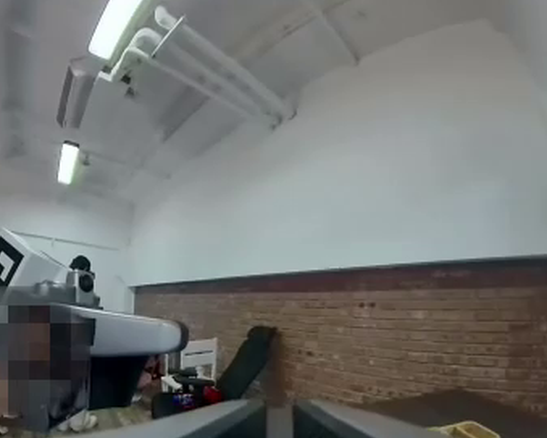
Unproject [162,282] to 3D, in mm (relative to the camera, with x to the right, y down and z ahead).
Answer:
(-1611, 841, 3253)

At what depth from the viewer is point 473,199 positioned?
1042 mm

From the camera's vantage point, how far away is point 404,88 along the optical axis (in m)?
1.505

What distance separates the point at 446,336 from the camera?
1.019m

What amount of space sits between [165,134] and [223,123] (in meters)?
0.788

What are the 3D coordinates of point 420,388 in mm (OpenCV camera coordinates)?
(829, 895, 996)

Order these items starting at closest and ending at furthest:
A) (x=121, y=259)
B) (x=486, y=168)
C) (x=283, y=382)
(x=486, y=168), (x=283, y=382), (x=121, y=259)

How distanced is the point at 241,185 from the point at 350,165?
116.0 centimetres

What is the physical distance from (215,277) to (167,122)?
74.64 inches

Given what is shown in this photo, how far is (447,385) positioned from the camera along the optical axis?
910 millimetres

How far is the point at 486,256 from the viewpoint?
0.923m

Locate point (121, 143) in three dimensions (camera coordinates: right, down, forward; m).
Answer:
(-2.008, -1.099, 3.077)

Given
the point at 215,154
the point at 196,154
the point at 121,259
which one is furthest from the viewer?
the point at 121,259

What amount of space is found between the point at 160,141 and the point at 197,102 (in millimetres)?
911

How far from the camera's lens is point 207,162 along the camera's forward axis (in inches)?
123.01

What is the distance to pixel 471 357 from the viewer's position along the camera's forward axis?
889mm

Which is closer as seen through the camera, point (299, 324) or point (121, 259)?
point (299, 324)

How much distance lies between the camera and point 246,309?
2.122m

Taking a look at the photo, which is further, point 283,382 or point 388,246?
point 283,382

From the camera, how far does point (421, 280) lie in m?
1.215

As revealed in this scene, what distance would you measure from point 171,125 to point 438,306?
10.320 ft

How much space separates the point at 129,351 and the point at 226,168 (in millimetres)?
2699
